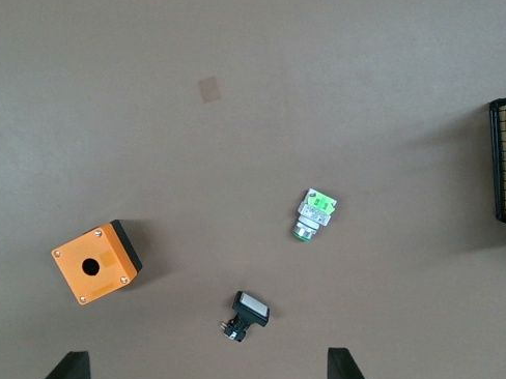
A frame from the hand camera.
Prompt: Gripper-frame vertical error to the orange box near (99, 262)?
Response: down: 3.1 cm

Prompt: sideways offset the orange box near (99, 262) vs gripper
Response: left: 15.5 cm

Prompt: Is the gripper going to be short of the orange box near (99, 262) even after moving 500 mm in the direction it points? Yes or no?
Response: no

